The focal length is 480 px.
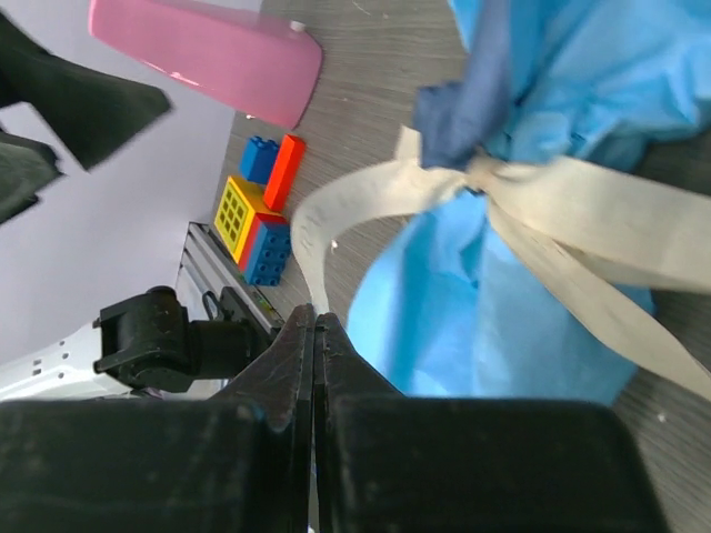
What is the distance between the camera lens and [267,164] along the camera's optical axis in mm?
504

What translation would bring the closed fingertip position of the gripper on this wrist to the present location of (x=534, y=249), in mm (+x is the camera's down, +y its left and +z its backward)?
(-23, -75, -21)

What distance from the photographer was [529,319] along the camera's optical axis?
174 millimetres

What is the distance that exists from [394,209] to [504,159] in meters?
0.056

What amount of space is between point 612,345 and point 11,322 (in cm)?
78.9

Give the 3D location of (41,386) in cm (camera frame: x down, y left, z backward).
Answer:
(10.9, 28.4, -41.4)

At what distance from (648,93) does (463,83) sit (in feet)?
0.207

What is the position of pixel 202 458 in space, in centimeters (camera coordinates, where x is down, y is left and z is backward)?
(1.3, 1.0, -3.2)

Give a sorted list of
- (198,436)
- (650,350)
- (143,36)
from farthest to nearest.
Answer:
(143,36) → (650,350) → (198,436)

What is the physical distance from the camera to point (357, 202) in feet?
0.763

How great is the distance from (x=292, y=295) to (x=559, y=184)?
1.122 feet

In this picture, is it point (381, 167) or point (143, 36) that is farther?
point (143, 36)

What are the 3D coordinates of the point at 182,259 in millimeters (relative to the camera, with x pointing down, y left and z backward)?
(-12, 284, -770)

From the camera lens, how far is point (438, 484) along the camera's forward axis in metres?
0.032

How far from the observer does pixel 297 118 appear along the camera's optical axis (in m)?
0.484

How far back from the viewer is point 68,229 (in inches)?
26.14

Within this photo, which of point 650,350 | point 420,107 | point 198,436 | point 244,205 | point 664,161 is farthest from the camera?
point 244,205

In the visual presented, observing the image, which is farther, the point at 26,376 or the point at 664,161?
the point at 26,376

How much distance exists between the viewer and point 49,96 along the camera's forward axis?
0.253 meters

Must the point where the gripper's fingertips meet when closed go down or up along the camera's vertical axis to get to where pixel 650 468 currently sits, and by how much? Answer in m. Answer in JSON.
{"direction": "down", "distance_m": 0.067}

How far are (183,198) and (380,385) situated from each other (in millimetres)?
714

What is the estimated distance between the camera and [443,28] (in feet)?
1.091

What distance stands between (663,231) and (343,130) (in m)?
0.314

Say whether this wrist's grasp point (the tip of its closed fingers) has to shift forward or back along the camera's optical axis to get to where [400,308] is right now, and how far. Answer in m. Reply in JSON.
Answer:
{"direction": "forward", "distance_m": 0.074}

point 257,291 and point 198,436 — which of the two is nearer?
point 198,436

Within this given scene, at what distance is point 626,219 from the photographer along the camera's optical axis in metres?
0.146

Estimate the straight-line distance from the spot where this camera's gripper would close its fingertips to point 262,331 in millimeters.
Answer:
367
